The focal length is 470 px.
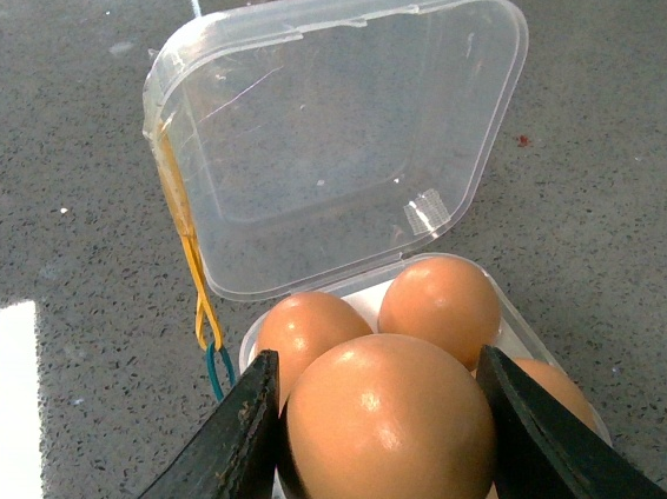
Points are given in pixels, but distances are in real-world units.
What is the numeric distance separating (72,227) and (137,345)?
0.092m

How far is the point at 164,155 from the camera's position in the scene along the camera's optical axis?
112 mm

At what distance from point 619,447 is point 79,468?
206 mm

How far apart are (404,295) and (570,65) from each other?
12.44 inches

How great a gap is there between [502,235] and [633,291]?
67 millimetres

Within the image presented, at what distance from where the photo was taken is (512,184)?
0.922ft

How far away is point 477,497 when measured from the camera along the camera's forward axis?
7.8 centimetres

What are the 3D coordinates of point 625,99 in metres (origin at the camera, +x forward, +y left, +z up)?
(0.343, -0.213, 0.110)

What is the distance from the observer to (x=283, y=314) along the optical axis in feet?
0.481

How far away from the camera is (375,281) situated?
7.31 inches

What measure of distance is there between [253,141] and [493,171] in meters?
0.189

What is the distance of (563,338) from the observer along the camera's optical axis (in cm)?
21.1

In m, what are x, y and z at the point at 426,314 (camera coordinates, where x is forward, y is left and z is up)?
(0.154, -0.030, -0.022)

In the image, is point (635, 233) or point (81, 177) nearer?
point (635, 233)

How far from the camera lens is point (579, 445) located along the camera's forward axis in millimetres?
70

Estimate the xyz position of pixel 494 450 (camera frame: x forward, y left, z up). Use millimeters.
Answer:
(80, -28, -35)

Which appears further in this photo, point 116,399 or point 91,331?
point 91,331

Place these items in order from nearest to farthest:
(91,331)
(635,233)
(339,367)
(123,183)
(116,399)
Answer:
1. (339,367)
2. (116,399)
3. (91,331)
4. (635,233)
5. (123,183)

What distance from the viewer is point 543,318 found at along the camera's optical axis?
217 millimetres

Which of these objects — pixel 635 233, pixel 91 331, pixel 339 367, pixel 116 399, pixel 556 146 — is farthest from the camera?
pixel 556 146

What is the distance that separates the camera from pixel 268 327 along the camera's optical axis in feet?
0.489

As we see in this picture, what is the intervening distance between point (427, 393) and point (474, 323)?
0.079 meters
